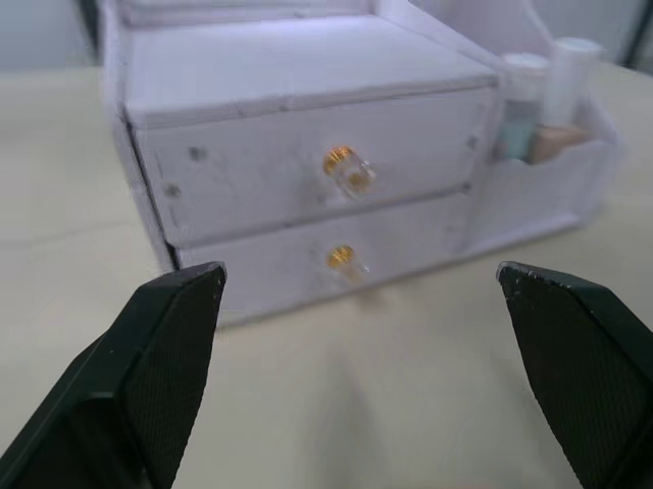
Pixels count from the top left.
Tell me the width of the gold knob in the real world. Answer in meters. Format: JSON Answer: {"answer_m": 0.015}
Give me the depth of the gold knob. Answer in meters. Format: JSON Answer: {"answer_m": 0.172}
